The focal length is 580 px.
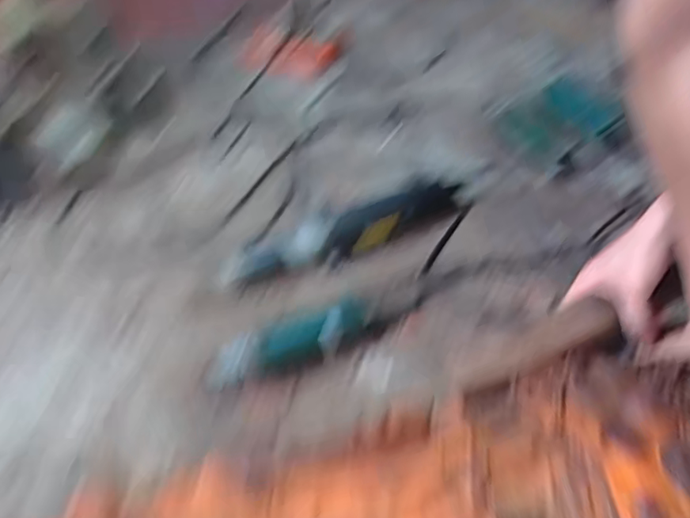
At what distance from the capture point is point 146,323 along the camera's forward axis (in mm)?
716

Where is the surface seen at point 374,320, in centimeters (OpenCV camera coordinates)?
(3.7, 7.5, 70.6)

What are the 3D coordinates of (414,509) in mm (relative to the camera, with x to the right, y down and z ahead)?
(46, 165, 381)

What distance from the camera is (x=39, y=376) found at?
2.239ft

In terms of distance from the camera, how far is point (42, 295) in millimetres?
773

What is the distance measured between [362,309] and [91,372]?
0.325 m

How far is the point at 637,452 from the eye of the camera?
36.5 centimetres

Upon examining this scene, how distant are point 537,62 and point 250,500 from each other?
1006mm

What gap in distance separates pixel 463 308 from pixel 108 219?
1.748 ft

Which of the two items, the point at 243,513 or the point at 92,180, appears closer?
the point at 243,513

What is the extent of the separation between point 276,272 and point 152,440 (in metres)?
0.239

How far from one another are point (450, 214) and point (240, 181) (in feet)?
1.191

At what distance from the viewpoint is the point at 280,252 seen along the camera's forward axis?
2.414 ft

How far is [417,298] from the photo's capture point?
73.8cm

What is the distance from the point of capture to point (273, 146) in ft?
3.355

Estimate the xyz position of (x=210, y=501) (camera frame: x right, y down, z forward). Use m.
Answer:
(-0.087, 0.159, 0.384)

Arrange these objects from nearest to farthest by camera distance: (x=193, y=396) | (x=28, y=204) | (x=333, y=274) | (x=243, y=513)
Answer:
(x=243, y=513), (x=193, y=396), (x=333, y=274), (x=28, y=204)

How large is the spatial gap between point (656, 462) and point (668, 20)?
0.920ft

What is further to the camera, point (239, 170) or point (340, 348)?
point (239, 170)

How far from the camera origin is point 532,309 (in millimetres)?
694

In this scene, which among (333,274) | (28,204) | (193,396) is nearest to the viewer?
(193,396)

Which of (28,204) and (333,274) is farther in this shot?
(28,204)

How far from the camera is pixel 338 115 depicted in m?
1.010
